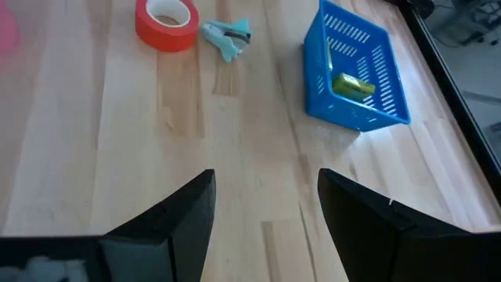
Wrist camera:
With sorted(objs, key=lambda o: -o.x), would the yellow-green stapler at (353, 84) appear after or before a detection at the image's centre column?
Before.
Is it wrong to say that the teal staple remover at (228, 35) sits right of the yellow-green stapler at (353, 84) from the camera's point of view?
Yes.
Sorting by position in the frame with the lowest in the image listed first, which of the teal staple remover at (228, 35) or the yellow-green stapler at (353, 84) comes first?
The yellow-green stapler.
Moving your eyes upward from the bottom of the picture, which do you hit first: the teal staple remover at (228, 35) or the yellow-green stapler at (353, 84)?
The yellow-green stapler.
